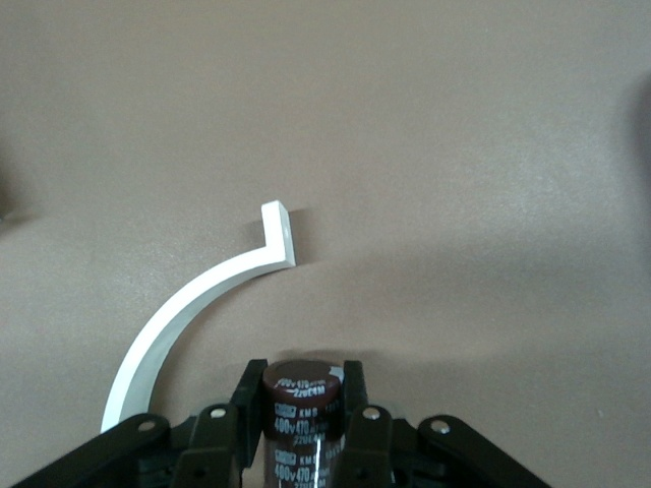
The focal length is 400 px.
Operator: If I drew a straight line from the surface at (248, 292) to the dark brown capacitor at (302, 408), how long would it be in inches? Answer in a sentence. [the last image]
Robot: Going straight from the surface at (248, 292) to the dark brown capacitor at (302, 408) covers 2.6 inches.
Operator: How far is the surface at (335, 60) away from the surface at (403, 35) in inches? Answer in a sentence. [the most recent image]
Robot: The surface at (403, 35) lies at a distance from the surface at (335, 60) of about 1.4 inches.
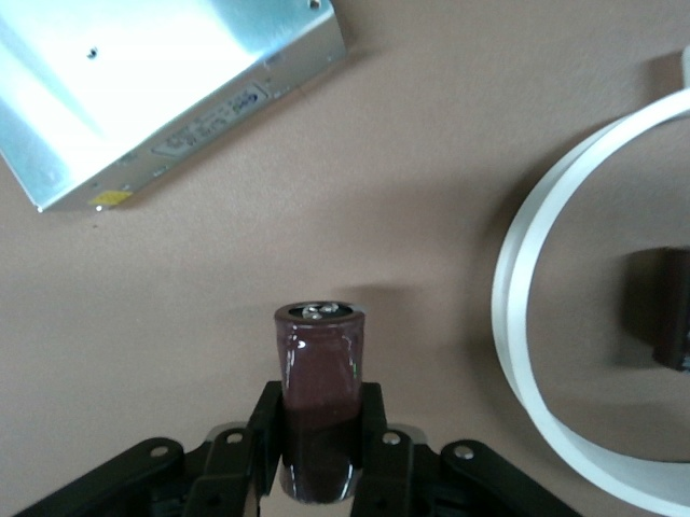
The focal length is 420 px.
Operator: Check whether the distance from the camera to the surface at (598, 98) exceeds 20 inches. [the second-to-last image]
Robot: no
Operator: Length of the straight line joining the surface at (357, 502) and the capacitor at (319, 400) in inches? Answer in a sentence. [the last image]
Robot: The segment joining the surface at (357, 502) and the capacitor at (319, 400) has a length of 1.8 inches.
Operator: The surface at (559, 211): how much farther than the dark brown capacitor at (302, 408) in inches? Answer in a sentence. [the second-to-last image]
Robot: From the camera, the surface at (559, 211) is more distant than the dark brown capacitor at (302, 408) by 1.9 inches.
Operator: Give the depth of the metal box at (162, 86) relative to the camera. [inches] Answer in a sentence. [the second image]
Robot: The depth of the metal box at (162, 86) is 5.6 inches.
